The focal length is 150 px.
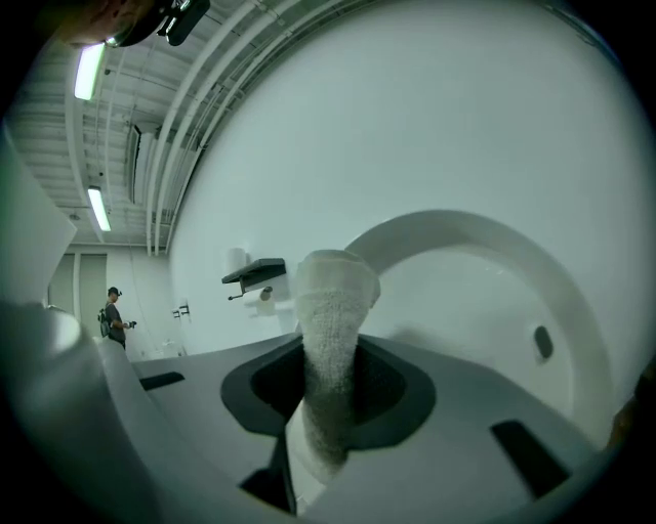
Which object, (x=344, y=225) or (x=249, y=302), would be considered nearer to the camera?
(x=344, y=225)

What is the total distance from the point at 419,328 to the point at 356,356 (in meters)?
0.111

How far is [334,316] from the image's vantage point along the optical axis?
82 mm

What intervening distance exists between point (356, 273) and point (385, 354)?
0.048m

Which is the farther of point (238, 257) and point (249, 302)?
point (238, 257)

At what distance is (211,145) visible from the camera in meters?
1.026

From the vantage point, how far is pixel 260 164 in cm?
55.8

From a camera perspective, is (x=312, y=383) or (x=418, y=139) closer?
(x=312, y=383)

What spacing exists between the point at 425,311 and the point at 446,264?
5.9cm

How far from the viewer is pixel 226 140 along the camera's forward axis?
2.729 ft

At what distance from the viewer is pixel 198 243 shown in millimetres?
971

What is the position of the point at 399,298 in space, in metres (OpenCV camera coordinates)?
(0.082, 0.046, 0.172)

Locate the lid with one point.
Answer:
[482, 276]

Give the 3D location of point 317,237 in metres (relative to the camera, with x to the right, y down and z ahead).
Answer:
(-0.034, -0.057, 0.406)

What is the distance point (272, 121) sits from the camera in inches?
21.52

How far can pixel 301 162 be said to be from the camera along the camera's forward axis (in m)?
0.439

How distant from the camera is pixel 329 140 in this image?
38.7 centimetres

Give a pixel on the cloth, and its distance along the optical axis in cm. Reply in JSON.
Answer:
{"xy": [330, 338], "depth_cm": 7.9}

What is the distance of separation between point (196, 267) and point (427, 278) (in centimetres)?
144.2
